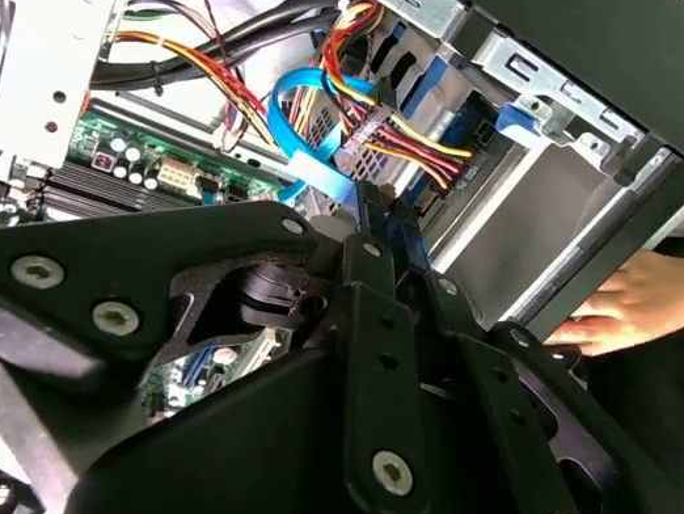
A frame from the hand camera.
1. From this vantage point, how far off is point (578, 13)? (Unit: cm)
Looks like 15.3cm.
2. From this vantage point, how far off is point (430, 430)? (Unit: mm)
Maybe 84mm.
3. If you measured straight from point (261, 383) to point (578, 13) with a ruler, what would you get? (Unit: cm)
~14.5cm
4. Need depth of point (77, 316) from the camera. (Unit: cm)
6.7cm from the camera.
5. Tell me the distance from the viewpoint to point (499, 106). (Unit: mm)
It's about 186mm away.
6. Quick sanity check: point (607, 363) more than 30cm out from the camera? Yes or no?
Yes
